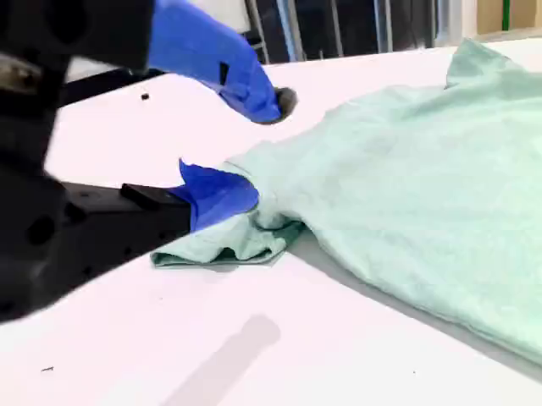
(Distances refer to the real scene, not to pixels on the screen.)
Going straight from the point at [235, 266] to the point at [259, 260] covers 1.3 centimeters.
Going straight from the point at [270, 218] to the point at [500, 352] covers 10.7 centimeters.
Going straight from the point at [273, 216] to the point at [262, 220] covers 0.6 centimeters.
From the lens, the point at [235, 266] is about 17.3 centimeters away.
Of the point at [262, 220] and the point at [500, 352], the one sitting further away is the point at [262, 220].
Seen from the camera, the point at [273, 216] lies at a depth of 17.9 centimeters.
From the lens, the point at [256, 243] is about 17.5 centimeters away.
